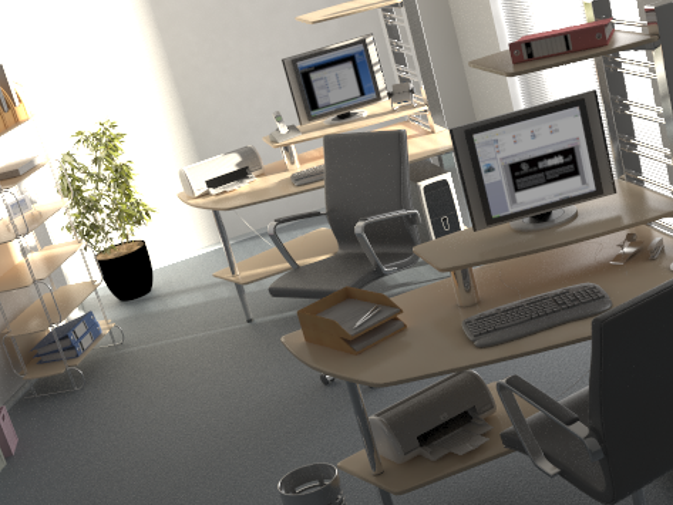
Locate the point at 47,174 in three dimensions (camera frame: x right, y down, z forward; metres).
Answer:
(-1.86, -0.50, 8.29)

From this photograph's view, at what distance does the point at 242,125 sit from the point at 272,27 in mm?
676

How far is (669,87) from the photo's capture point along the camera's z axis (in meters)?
4.09

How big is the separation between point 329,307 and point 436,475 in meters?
0.71

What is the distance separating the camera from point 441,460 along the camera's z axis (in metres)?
4.29

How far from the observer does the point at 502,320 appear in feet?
13.3

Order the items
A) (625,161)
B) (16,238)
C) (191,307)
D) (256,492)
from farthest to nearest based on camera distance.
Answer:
(191,307) → (16,238) → (256,492) → (625,161)

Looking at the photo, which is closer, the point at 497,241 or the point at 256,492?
the point at 497,241

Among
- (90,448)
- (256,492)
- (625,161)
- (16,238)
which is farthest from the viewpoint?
(16,238)

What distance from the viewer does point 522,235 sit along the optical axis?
4.37 m

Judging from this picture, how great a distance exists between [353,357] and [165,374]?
2.64 meters

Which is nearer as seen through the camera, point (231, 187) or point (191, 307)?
point (231, 187)

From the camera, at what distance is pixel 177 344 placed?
700cm

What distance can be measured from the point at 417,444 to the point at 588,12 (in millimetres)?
1654

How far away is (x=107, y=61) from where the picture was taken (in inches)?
324

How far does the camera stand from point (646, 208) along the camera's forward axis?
4.30m

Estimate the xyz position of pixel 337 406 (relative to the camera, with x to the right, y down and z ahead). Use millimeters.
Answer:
(7, 690, 5642)

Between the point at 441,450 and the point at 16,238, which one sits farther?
the point at 16,238

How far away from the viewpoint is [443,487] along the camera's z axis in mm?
4682

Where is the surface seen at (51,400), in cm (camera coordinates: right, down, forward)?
(-149, 78, 670)

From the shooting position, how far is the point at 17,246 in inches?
278

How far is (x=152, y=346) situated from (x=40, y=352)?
607 millimetres

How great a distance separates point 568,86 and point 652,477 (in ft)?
14.0
